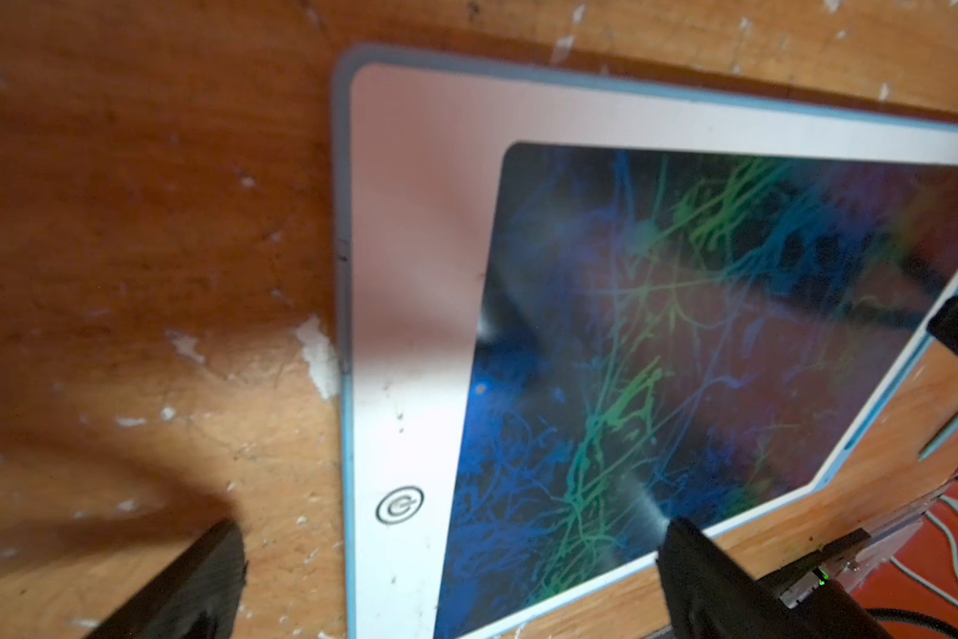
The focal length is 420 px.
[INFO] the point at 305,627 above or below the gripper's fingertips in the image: Below.
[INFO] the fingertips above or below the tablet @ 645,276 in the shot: Below.
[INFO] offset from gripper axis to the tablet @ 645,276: Right 0.05 meters, up 0.05 meters.
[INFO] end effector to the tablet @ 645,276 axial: 0.04 meters.
